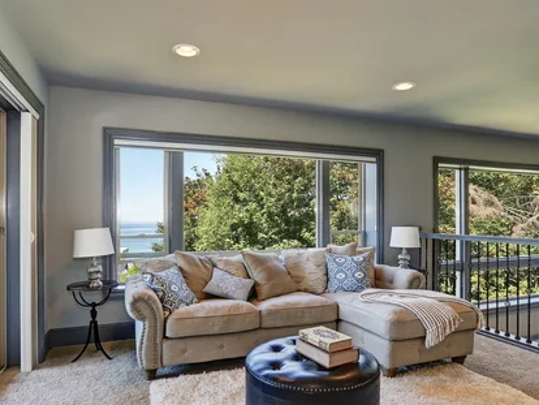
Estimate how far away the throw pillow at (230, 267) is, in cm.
344.6
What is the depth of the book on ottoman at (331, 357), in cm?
193.7
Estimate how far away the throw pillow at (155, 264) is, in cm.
320.5
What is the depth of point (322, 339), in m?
1.977
